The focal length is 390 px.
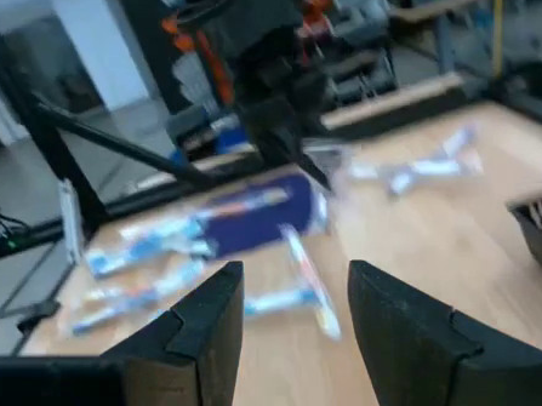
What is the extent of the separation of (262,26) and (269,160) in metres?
0.43

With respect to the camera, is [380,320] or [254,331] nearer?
[380,320]

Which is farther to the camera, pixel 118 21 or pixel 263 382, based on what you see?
pixel 118 21

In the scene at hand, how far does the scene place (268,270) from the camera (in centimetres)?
45.9

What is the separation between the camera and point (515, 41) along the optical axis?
3.40 metres

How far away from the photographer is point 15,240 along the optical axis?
0.78m

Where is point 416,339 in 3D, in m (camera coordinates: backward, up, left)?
(-0.070, -0.024, -0.026)

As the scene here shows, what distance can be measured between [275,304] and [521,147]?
1.238 ft

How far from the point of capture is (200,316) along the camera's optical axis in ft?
0.23

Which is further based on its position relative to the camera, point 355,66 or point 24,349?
point 24,349

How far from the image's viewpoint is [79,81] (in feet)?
16.30

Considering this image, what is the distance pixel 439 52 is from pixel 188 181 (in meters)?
2.29

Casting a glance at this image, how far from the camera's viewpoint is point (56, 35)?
4.71 metres

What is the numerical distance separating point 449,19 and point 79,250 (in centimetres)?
244.5

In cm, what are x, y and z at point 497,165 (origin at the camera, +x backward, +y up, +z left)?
(-49.5, 4.6, -28.0)

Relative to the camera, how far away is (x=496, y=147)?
53.2 centimetres

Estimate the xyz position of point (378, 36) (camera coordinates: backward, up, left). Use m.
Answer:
(-0.319, 0.132, -0.086)

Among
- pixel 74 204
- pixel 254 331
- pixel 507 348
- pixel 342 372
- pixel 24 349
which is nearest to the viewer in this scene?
pixel 507 348

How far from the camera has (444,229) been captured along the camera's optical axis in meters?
0.43

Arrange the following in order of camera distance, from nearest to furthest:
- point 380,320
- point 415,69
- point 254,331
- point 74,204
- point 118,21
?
point 380,320 < point 254,331 < point 74,204 < point 415,69 < point 118,21

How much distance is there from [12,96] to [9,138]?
5.35 metres

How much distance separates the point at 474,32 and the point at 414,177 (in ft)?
13.16

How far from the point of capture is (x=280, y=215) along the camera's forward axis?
1.825ft
